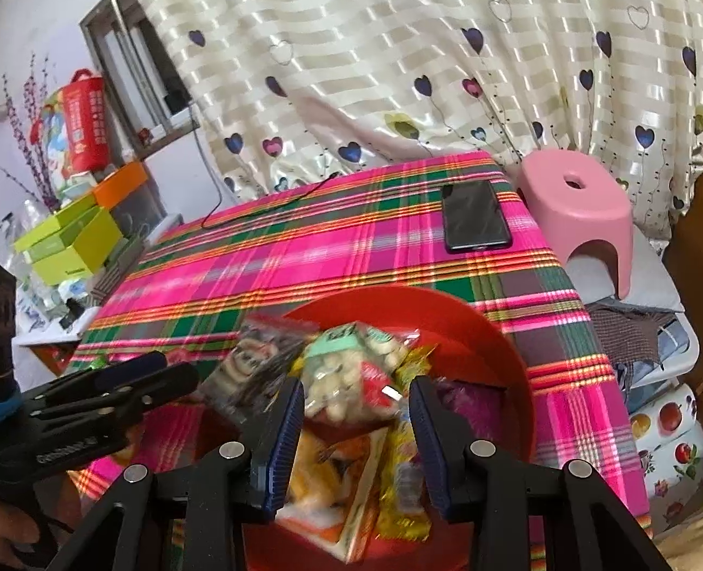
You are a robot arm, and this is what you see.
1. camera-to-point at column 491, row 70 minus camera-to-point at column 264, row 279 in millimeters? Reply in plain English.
Seen from the camera, the point at column 491, row 70 lies further off than the point at column 264, row 279 by about 113 mm.
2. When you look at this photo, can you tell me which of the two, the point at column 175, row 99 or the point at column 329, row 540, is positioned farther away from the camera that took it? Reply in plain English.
Looking at the point at column 175, row 99 and the point at column 329, row 540, the one further back is the point at column 175, row 99.
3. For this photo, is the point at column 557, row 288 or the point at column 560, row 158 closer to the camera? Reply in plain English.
Of the point at column 557, row 288 and the point at column 560, row 158, the camera is closer to the point at column 557, row 288.
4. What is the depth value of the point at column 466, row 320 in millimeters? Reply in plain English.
The point at column 466, row 320 sits 223 mm from the camera.
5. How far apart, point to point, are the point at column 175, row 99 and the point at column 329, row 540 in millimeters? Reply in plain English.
A string stretched from the point at column 175, row 99 to the point at column 329, row 540 would measure 1024 mm.
